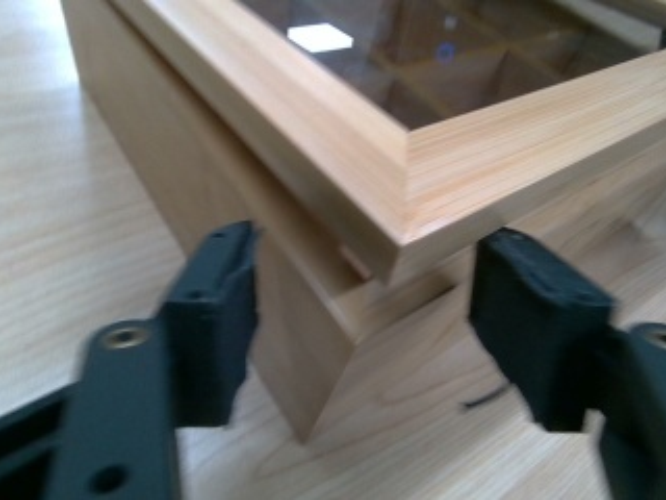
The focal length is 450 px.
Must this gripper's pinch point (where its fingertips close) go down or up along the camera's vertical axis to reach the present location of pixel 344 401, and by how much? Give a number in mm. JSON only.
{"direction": "down", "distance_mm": 43}

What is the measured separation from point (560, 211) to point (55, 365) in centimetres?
16.8

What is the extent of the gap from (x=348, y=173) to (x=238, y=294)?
0.091ft

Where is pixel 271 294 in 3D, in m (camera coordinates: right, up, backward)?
(-0.015, -0.011, -0.108)

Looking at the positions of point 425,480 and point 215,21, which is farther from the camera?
point 425,480

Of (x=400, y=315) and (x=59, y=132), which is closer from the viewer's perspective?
(x=400, y=315)

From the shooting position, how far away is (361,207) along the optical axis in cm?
7.2

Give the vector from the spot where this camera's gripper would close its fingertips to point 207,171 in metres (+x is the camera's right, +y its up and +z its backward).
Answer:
(-0.040, 0.023, -0.008)

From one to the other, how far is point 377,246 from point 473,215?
1.8 cm

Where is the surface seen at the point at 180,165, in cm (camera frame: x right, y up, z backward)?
(-5.1, 2.8, -14.9)

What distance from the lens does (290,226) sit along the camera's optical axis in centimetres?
9.5

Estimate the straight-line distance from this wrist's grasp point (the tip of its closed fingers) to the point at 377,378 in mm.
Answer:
45

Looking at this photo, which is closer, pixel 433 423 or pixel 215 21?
pixel 215 21

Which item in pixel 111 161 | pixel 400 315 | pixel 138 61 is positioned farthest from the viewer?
pixel 111 161

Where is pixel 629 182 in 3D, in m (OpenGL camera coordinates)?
(0.108, 0.025, -0.167)

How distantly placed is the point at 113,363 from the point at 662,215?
12.32 inches

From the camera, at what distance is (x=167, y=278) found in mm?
178

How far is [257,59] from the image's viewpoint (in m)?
0.096

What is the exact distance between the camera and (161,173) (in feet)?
0.567

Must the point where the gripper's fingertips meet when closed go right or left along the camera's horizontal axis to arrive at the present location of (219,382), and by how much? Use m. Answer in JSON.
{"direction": "left", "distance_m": 0.025}

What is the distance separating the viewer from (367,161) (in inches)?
3.12

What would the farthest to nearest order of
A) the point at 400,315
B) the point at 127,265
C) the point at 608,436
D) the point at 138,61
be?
the point at 127,265
the point at 138,61
the point at 400,315
the point at 608,436

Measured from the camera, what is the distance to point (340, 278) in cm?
10.2

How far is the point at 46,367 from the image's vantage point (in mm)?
148

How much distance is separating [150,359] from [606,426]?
0.222 ft

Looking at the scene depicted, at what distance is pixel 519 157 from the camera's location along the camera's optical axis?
88mm

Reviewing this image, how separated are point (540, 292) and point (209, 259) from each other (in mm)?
56
